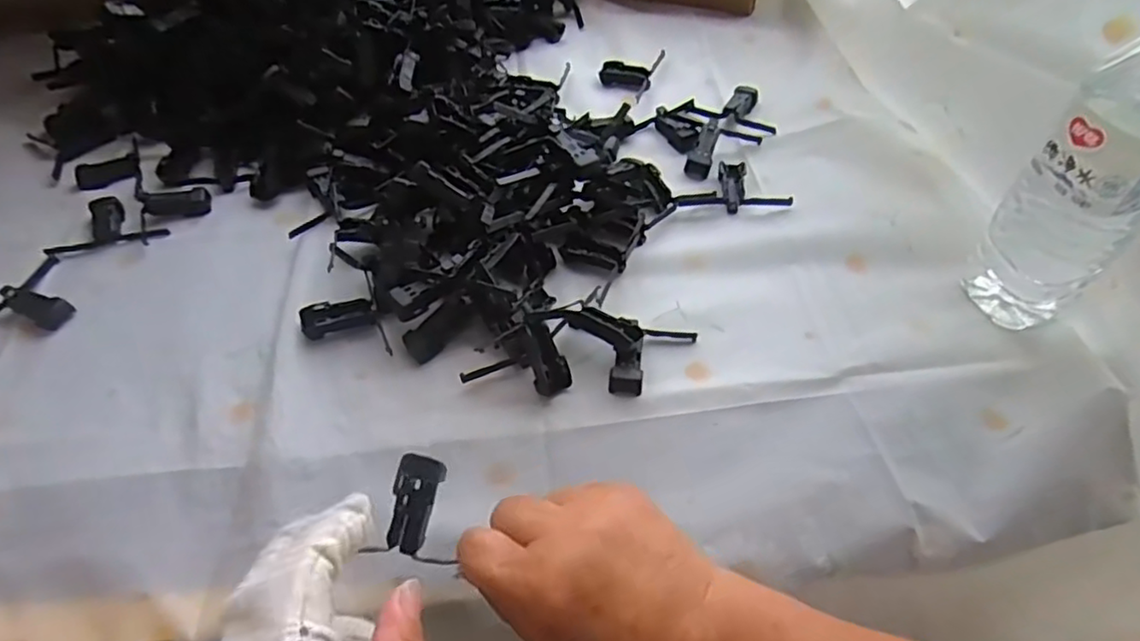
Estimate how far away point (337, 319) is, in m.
0.43
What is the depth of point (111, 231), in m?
0.50
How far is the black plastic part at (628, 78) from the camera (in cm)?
61.7
